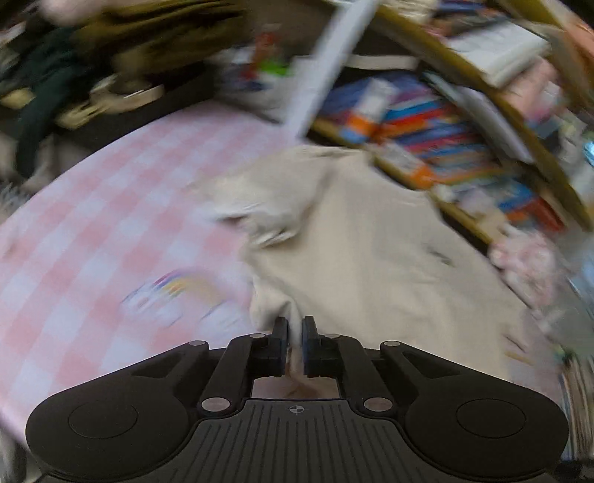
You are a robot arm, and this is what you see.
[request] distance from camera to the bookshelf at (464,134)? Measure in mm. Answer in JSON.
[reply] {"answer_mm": 521}
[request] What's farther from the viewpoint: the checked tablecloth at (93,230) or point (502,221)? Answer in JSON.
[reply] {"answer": "point (502,221)"}
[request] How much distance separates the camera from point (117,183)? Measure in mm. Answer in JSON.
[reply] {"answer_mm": 234}
